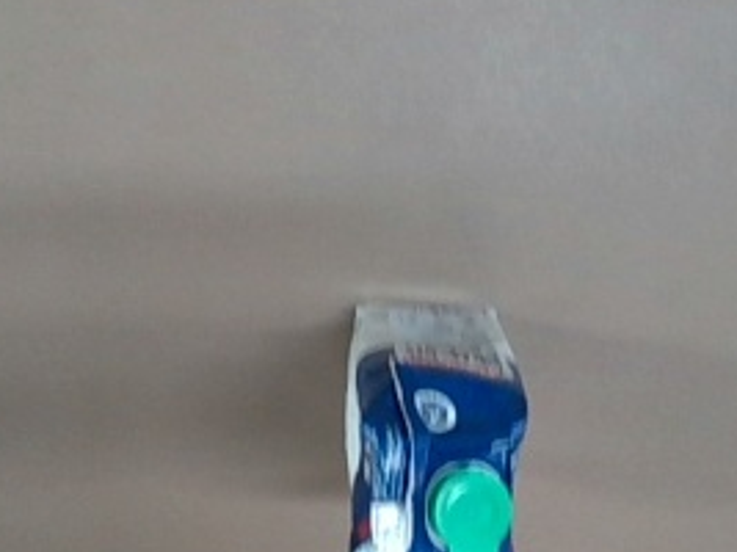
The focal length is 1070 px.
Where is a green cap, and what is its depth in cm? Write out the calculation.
Location: (473, 500)
Endpoints: (429, 516), (512, 516)
Size in the image = 512 - 429 = 83 px
Real size ≈ 3.2 cm
Depth = focal length * real size / size in the image = 1070 * 3.2 / 83 = 41.3 cm
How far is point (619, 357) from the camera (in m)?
0.583
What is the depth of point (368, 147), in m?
0.558
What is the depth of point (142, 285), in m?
0.577
